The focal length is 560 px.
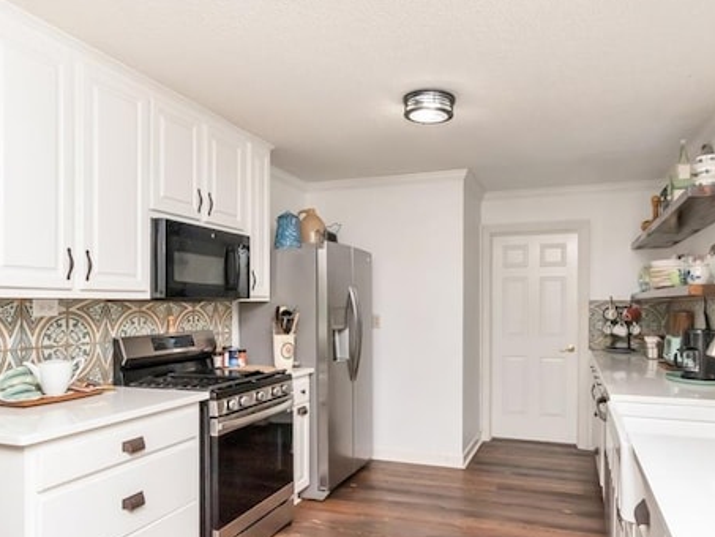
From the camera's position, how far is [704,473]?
1315mm

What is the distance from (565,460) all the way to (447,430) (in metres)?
1.03

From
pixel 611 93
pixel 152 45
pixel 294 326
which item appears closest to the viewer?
pixel 152 45

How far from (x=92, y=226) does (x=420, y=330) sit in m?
2.69

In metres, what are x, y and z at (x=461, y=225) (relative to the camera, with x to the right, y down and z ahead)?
(0.81, -0.33, 4.28)

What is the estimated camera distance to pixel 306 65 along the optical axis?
2394mm

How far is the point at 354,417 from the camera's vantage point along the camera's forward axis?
160 inches

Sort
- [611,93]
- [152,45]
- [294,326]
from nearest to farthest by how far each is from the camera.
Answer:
[152,45], [611,93], [294,326]

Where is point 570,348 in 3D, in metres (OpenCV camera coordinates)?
(1.90, 0.71, 4.89)

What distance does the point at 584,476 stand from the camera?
3.99 metres

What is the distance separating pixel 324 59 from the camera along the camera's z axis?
2.32 m

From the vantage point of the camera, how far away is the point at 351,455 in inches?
157

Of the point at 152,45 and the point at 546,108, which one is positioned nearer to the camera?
the point at 152,45

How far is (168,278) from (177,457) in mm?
821

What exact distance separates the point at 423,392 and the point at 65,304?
269 cm

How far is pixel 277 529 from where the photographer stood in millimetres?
3025

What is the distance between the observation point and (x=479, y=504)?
3452mm

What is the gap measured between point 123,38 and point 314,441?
8.37 ft

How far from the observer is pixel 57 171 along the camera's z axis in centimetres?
219

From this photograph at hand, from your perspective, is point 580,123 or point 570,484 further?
point 570,484

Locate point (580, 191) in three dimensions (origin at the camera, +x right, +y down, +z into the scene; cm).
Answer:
(195, -67, 482)

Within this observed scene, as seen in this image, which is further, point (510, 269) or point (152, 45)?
point (510, 269)

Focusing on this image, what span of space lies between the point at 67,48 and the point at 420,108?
4.93ft
